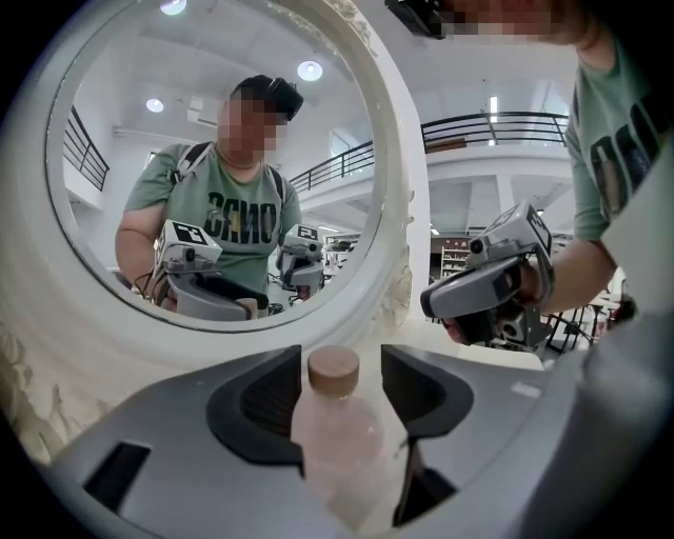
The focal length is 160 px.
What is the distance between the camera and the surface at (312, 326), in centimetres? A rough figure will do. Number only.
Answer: 15
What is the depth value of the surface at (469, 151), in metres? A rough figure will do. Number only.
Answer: 1.78
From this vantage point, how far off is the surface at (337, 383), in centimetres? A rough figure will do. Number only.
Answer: 7
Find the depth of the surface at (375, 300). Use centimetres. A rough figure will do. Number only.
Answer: 23
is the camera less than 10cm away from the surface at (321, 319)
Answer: nope
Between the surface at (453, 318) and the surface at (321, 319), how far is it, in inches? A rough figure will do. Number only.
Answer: 5
